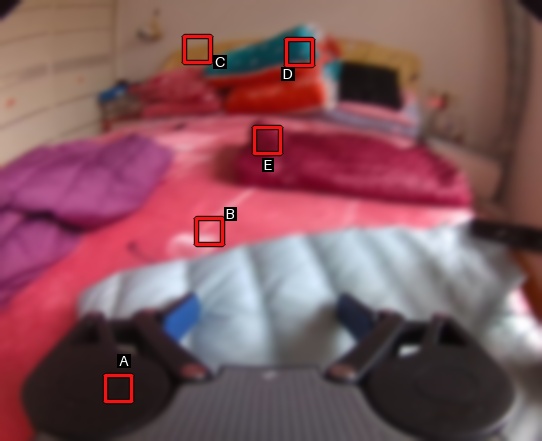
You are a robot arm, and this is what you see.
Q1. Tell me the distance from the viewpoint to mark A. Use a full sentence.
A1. The picture puts mark A at a depth of 1.8 inches.

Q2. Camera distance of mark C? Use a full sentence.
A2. The range from the camera to mark C is 60.8 inches.

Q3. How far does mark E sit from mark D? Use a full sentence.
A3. From mark D to mark E it is 31.0 inches.

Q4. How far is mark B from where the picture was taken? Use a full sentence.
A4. The camera depth at mark B is 12.6 inches.

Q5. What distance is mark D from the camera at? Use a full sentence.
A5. Seen from the camera, mark D lies at a depth of 34.7 inches.

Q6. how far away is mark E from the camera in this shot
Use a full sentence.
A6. In camera coordinates, mark E has a depth of 17.7 inches.

